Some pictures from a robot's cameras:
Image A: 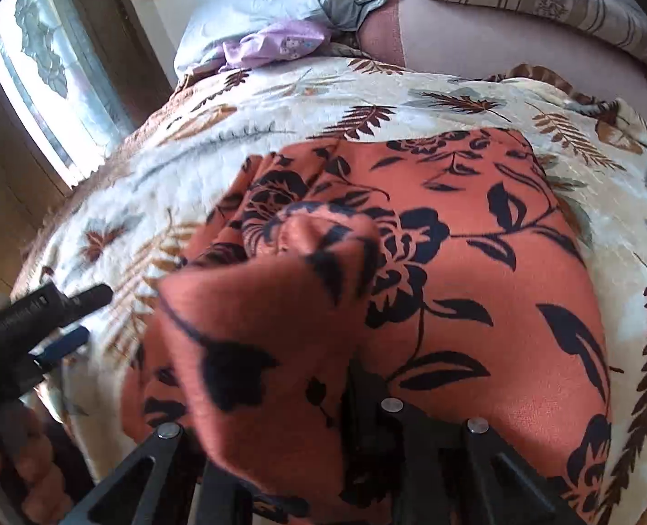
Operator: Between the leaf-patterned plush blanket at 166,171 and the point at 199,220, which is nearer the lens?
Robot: The point at 199,220.
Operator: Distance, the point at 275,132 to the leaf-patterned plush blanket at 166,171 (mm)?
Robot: About 164 millimeters.
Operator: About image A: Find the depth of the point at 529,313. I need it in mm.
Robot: About 101 millimeters.
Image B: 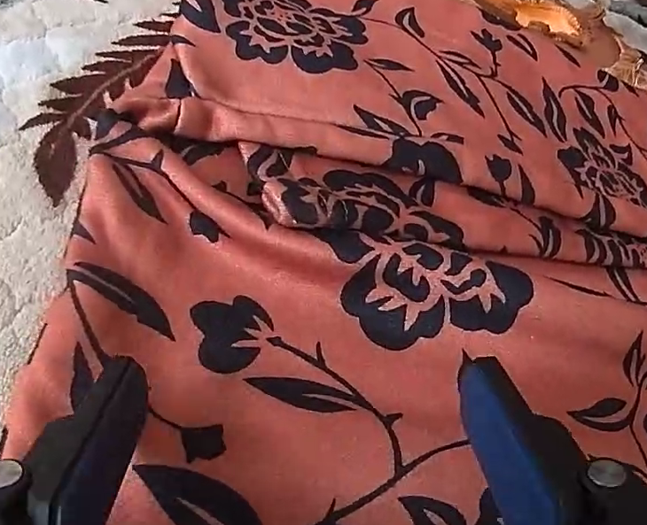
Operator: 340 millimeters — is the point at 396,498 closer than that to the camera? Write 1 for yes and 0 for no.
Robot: 1
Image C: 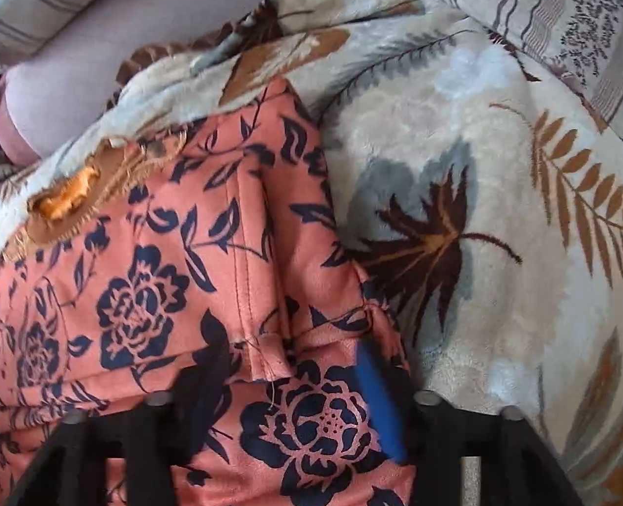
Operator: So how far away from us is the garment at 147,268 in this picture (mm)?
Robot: About 168 millimeters.
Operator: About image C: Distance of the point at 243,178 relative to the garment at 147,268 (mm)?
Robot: About 82 millimeters.
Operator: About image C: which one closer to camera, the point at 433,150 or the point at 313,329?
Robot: The point at 313,329.
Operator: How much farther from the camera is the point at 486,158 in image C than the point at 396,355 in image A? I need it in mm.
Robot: 49 millimeters.
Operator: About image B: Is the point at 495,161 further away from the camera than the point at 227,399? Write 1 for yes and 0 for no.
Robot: 1
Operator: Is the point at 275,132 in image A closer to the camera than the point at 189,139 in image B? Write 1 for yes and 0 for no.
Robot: 0
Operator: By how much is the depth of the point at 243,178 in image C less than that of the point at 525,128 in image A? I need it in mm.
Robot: 98 millimeters.
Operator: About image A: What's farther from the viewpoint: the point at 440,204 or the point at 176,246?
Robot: The point at 176,246.
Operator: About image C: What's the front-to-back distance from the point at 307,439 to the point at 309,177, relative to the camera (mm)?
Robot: About 48 millimeters.
